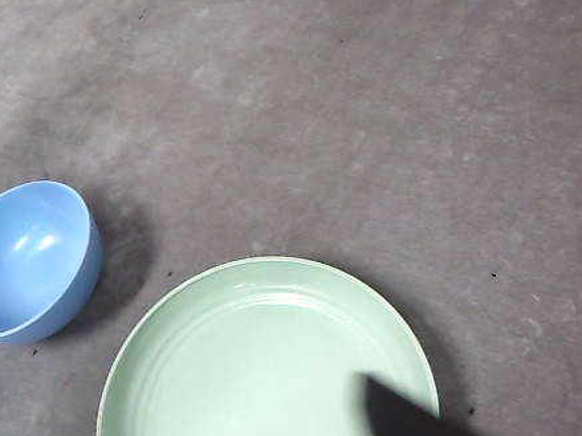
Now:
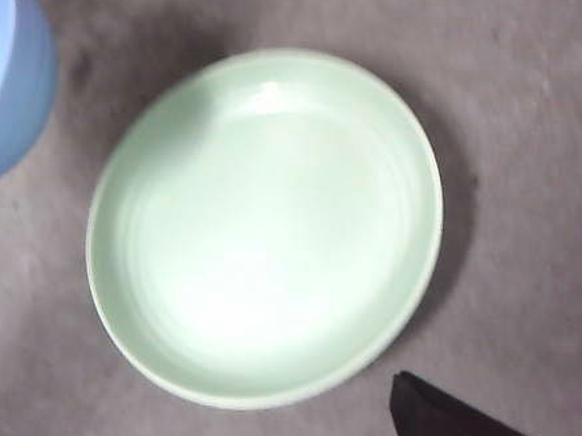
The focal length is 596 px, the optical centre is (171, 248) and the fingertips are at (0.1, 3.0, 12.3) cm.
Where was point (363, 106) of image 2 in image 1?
[369, 318]
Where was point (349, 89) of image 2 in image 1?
[357, 301]
